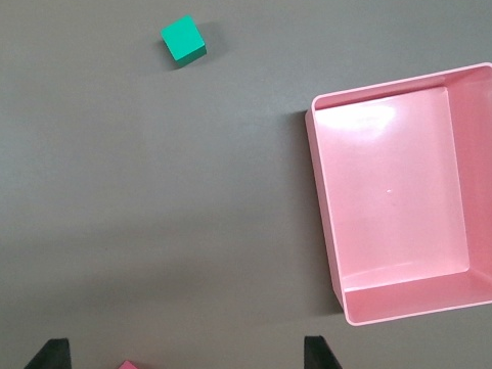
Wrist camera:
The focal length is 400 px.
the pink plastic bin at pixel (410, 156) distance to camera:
61.7 centimeters.
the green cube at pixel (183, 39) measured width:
4.8 centimeters.
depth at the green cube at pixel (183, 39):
56.0 centimeters.
